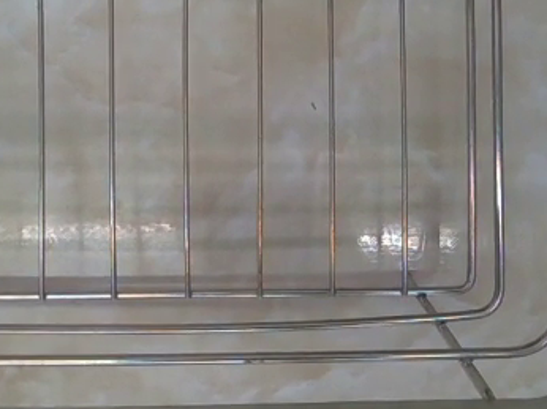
<question>With col = int(2 * x / width), which index would the dish rack at column 71, row 294 get, column 0 or column 1?</question>
<answer>Column 0</answer>
<question>Is it true that the part of the dish rack at column 71, row 294 is anywhere but the right half of the image?</question>
<answer>Yes</answer>
